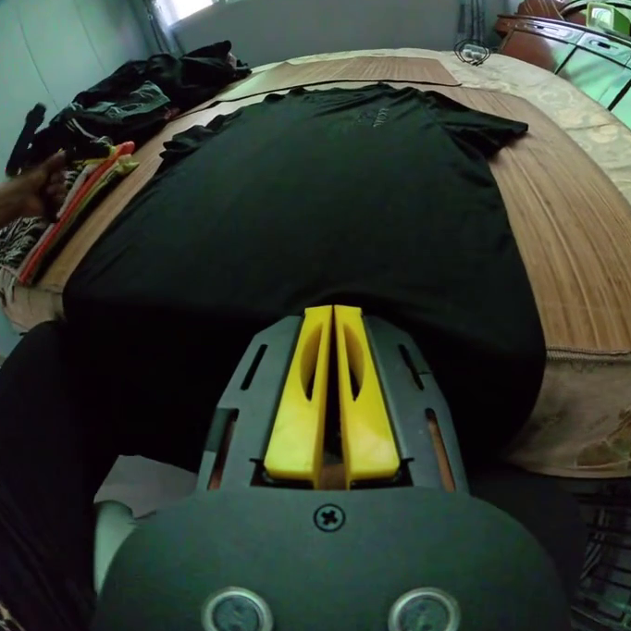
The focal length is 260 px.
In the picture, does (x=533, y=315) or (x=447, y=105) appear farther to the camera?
(x=447, y=105)

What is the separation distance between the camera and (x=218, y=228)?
0.920ft

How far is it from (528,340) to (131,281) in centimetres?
40.3

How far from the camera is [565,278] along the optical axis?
163 millimetres

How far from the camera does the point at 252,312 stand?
0.677 feet

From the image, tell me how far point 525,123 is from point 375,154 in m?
0.360

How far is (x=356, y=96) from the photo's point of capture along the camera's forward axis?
0.476 meters

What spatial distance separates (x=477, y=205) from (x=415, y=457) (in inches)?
10.56

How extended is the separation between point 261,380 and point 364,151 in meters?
0.360

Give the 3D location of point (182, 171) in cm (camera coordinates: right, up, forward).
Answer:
(-25.9, 27.4, 41.6)

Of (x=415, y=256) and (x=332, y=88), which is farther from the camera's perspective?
(x=332, y=88)

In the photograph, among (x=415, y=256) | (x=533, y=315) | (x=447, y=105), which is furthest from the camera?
(x=447, y=105)

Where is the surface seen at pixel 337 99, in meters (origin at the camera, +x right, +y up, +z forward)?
(0.041, 0.513, 0.484)

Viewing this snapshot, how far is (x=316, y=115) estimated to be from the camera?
1.436 feet

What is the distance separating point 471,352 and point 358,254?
0.398 ft

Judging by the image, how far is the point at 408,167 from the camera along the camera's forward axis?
0.923 ft

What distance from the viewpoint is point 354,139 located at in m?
0.348

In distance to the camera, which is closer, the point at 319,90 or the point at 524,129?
the point at 524,129

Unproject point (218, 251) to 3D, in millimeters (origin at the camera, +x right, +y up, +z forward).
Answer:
(-103, 68, 258)

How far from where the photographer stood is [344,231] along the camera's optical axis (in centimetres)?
23.5

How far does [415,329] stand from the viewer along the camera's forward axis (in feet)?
0.555

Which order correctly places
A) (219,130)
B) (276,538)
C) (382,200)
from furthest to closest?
1. (219,130)
2. (382,200)
3. (276,538)

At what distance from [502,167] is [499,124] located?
0.193 metres
